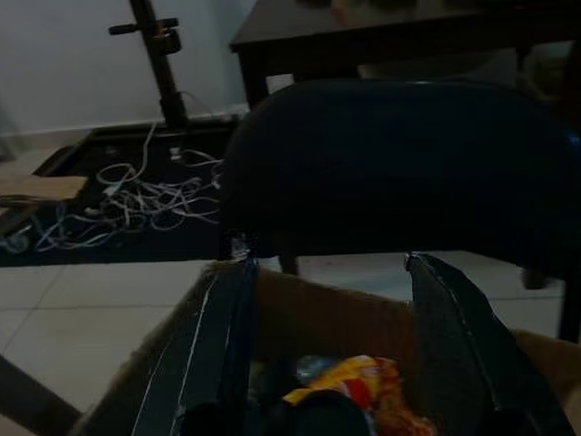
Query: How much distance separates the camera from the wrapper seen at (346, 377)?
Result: roughly 408 millimeters
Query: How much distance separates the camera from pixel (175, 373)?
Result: roughly 72 millimeters
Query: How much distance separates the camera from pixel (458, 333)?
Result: roughly 81 millimeters
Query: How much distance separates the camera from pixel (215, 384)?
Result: roughly 70 millimeters
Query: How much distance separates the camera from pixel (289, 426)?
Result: roughly 401 millimeters
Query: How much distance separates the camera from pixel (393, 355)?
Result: roughly 469 millimeters
